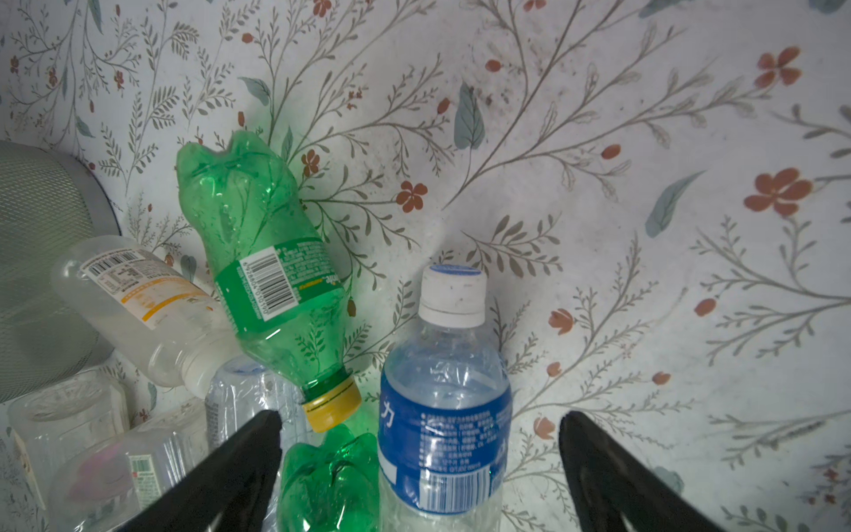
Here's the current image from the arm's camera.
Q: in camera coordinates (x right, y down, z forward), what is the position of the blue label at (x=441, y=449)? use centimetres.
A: [0.8, 7.2, 12.0]
